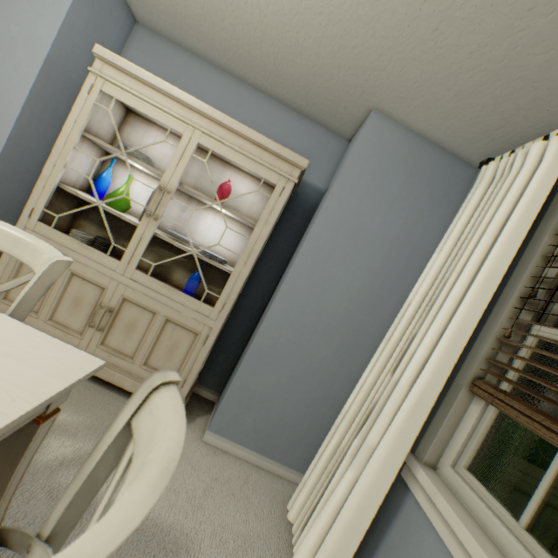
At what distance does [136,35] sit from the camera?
222 centimetres

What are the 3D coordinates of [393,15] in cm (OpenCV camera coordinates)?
(50, -116, 122)

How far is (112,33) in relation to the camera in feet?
6.78

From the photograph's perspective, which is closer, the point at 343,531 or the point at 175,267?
the point at 343,531

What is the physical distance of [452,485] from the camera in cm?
111

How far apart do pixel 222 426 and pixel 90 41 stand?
111 inches

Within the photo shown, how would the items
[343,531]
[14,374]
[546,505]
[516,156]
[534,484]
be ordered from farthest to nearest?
[534,484]
[546,505]
[516,156]
[343,531]
[14,374]

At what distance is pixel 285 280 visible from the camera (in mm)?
1873

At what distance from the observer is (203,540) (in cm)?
130

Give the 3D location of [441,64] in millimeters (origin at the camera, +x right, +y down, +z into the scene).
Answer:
(775, -1020, 1330)

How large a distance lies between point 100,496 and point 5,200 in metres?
1.97

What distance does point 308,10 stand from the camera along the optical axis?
1.40 metres

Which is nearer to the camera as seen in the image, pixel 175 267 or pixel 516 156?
pixel 516 156

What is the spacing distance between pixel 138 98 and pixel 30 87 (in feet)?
2.11

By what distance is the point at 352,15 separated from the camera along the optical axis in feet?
4.31

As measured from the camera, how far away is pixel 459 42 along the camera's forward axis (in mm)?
1197

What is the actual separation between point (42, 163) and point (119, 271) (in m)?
1.07

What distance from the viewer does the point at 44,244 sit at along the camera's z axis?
3.45 feet

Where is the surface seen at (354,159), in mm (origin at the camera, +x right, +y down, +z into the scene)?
(499, -793, 1846)

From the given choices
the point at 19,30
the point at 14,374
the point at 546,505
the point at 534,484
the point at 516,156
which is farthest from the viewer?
the point at 534,484

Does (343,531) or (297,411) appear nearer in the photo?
(343,531)

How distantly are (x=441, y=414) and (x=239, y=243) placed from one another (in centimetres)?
170

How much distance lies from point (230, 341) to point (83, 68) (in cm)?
229
